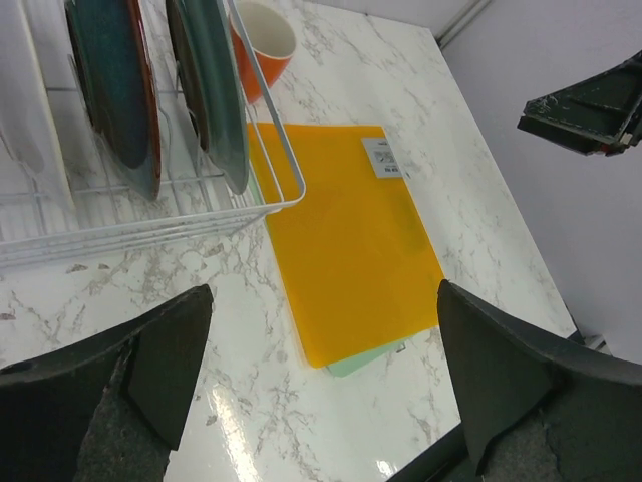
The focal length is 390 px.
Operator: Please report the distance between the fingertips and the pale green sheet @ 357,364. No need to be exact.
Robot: It measures 0.33 m.
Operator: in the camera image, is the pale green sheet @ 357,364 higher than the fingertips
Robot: No.
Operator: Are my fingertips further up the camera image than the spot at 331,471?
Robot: Yes.
